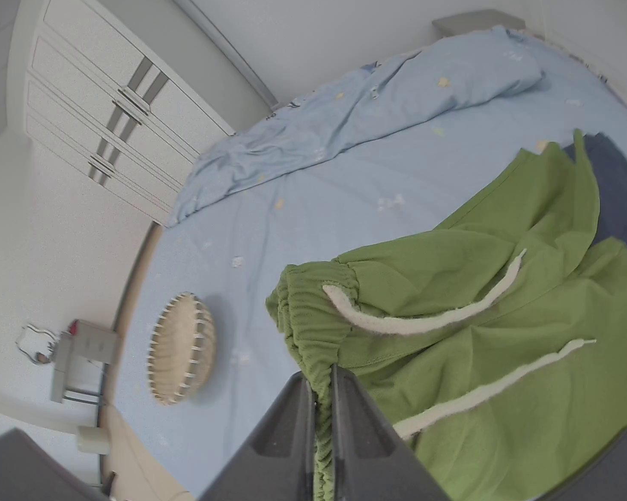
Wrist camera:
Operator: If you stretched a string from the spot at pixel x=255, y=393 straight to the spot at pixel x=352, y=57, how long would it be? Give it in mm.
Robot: 1675 mm
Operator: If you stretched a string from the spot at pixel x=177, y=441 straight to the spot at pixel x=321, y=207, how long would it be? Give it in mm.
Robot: 688 mm
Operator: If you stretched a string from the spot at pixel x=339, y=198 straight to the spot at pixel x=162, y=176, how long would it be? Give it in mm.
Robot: 1610 mm
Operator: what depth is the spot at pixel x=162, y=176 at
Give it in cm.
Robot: 144.7 cm
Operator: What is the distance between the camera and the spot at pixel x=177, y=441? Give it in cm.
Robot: 39.3 cm
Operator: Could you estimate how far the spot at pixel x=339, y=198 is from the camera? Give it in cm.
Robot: 47.9 cm
